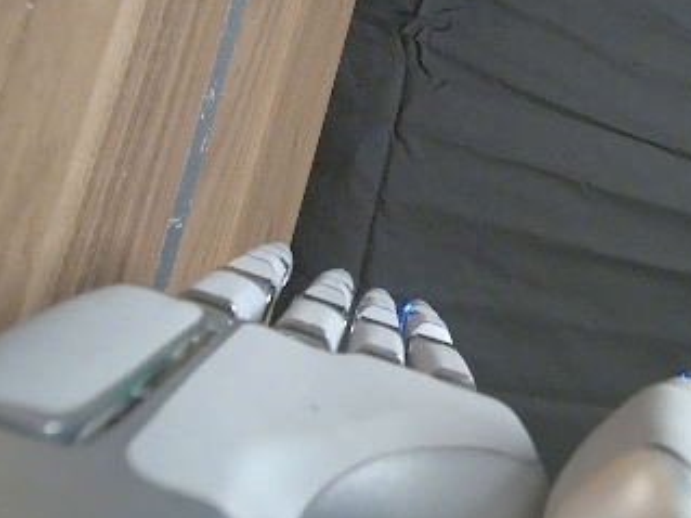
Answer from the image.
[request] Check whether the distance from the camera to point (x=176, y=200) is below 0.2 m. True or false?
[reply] False
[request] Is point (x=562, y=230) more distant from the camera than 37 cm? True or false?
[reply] True
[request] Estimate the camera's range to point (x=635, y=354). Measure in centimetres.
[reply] 62.9 cm
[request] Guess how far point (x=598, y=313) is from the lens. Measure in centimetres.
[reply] 62.8 cm
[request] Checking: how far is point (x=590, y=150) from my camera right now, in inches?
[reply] 24.6 in
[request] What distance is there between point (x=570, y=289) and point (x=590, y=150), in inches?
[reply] 7.4 in
